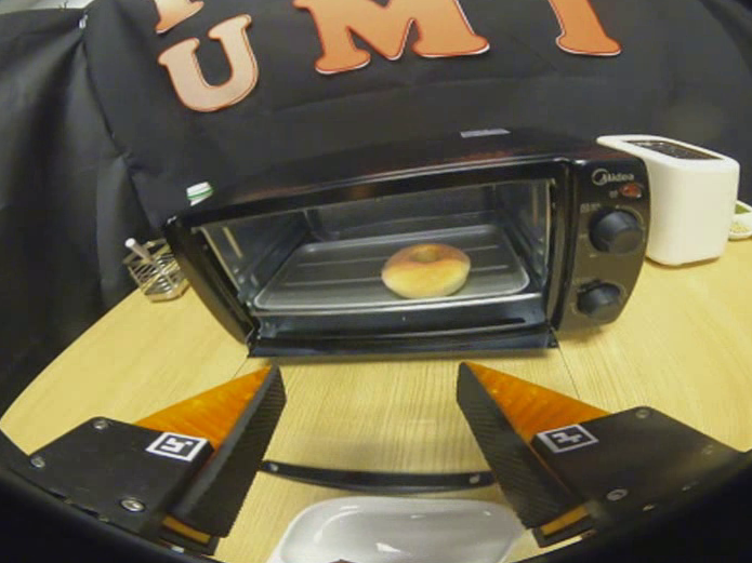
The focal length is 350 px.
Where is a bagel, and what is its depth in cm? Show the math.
Position in the image: (426, 269)
Opposite edges: (382, 271), (469, 271)
Apparent size = 469 - 382 = 87 px
True size: about 7.2 cm
Distance from the camera = focal length * true size / apparent size = 350 * 7.2 / 87 = 29.0 cm
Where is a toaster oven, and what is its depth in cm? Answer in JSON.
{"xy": [546, 223], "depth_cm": 22.1}
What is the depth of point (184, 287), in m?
0.605
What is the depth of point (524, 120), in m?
0.616
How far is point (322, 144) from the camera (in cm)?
74.1
